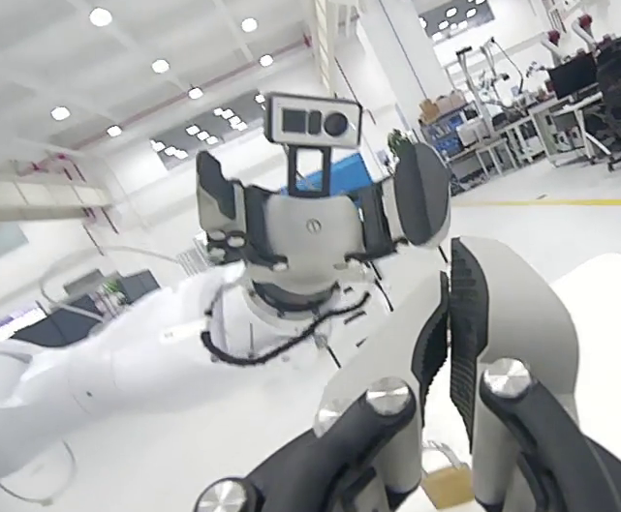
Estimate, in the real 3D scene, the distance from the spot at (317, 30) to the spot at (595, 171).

~4.06 m

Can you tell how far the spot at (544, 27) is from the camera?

~6.43 m

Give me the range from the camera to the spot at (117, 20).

~4.94 m

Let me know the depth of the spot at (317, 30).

~6.30 m

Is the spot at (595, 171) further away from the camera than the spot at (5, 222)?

nope

